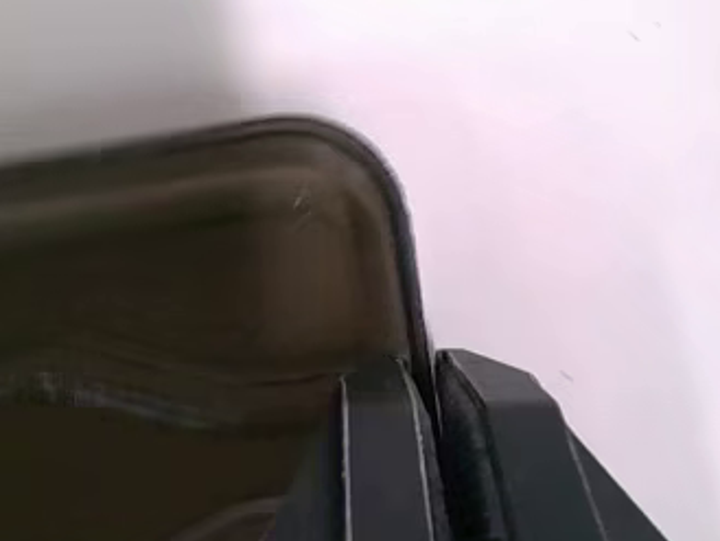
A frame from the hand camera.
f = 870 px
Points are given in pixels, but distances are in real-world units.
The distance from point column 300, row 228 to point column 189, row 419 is 2.7 centimeters.
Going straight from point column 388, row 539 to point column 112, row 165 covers 6.6 centimeters.
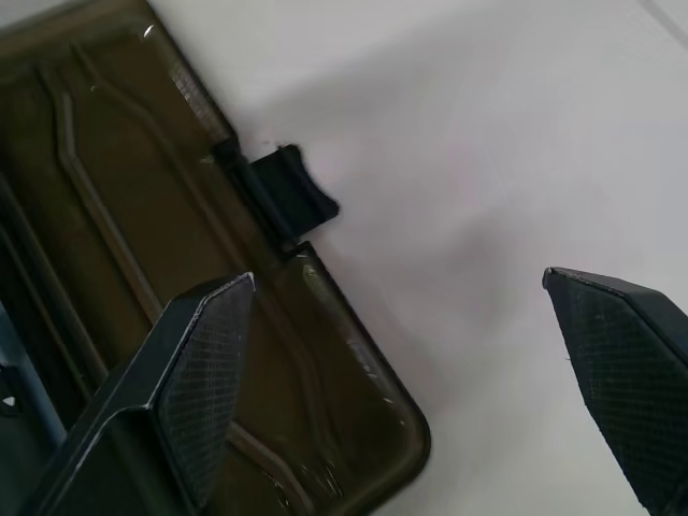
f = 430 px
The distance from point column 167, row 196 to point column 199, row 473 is 11.3 centimeters.
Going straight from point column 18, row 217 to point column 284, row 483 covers 13.0 centimeters.
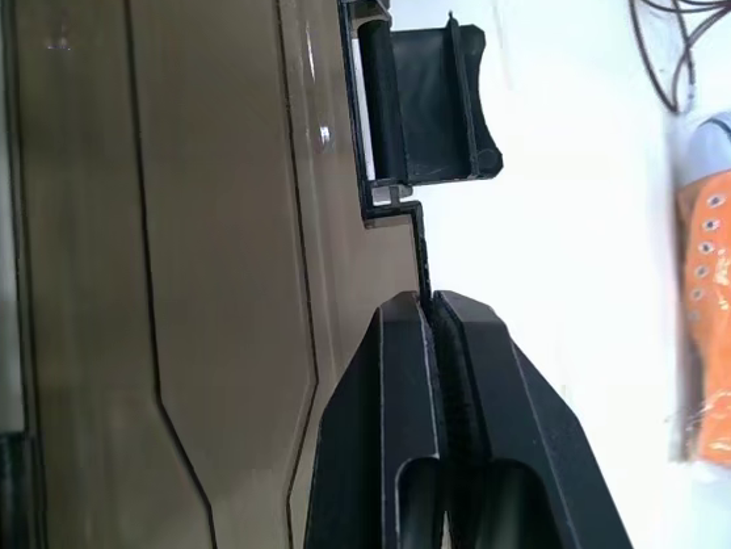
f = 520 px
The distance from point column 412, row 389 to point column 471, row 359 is 0.9 centimeters.
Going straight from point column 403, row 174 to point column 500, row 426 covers 5.4 centimeters.
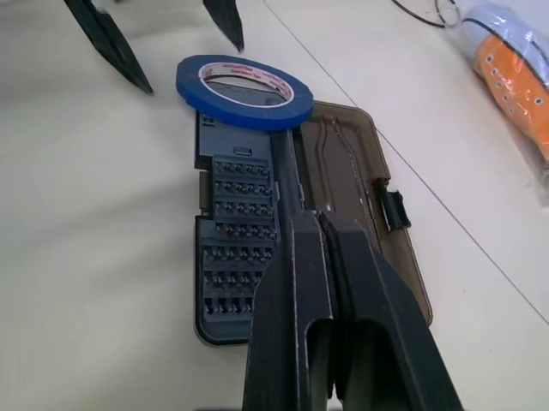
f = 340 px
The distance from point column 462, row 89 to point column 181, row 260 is 47.6 centimeters.
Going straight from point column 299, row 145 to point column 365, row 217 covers 8.3 centimeters.
